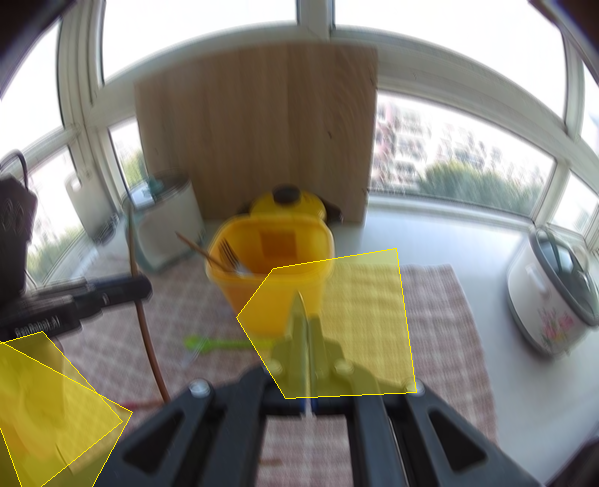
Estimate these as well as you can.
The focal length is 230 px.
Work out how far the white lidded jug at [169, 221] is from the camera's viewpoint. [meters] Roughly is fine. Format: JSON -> {"estimate_m": 0.39}
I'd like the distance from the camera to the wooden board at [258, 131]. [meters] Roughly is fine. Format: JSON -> {"estimate_m": 0.41}
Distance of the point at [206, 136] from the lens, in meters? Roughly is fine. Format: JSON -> {"estimate_m": 0.42}
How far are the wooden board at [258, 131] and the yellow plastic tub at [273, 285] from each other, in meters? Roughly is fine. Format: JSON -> {"estimate_m": 0.35}
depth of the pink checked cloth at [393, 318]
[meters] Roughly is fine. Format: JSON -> {"estimate_m": 0.35}
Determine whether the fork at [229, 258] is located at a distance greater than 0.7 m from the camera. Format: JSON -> {"estimate": false}
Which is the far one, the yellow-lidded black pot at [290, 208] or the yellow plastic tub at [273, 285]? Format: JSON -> {"estimate": "yellow-lidded black pot"}
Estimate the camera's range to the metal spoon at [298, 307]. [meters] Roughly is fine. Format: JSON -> {"estimate_m": 0.14}
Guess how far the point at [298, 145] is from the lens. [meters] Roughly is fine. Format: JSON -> {"estimate_m": 0.43}
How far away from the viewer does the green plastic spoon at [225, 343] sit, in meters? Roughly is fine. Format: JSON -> {"estimate_m": 0.32}
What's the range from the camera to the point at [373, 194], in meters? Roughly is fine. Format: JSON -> {"estimate_m": 0.60}
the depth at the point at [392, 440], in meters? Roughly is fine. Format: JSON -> {"estimate_m": 0.04}
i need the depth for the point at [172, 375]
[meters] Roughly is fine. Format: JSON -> {"estimate_m": 0.27}
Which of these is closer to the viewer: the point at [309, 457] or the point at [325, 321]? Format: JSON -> {"estimate": "point at [309, 457]"}
